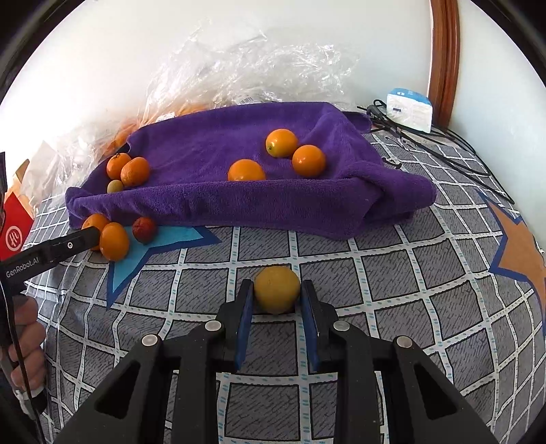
- the round fruit at pixel (275, 284) aperture needed: 1.0 in.
- more distant: the smooth orange at pixel (245, 168) or the round fruit at pixel (275, 284): The smooth orange.
